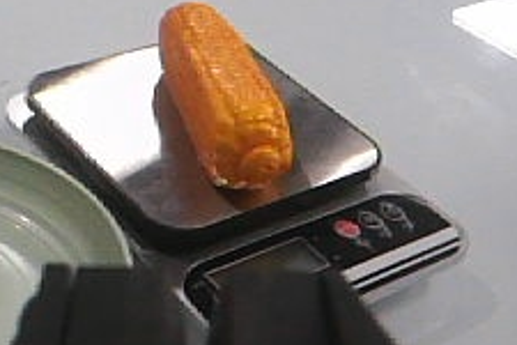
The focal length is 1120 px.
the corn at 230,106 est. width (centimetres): 4.2
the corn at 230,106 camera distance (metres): 0.492
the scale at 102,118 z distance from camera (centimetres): 54.0
